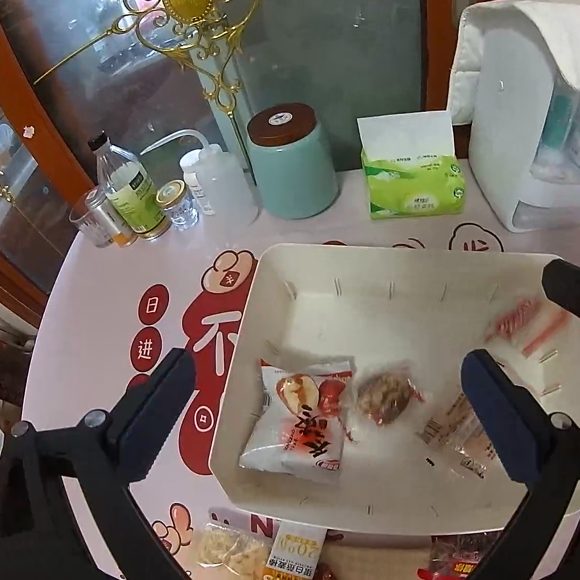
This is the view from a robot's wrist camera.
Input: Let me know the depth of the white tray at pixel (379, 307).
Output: 33.7 cm
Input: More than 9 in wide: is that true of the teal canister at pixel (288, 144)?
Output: no
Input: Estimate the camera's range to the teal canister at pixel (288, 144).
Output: 33.8 cm
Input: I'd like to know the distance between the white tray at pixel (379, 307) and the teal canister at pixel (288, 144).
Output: 20.7 cm
